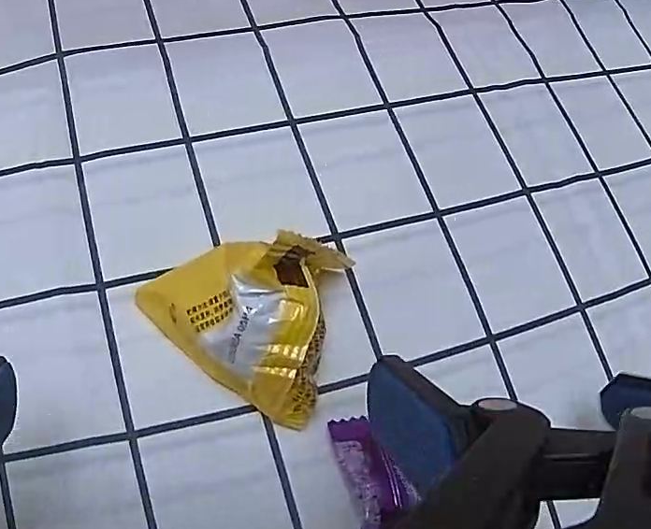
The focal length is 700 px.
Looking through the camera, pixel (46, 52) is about 23.9 centimeters away.
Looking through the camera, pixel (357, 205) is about 23.5 centimeters away.
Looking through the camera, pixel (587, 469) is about 9.3 centimeters away.
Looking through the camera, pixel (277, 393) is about 18.4 centimeters away.
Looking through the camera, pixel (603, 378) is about 22.4 centimeters away.
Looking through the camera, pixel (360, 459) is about 18.8 centimeters away.
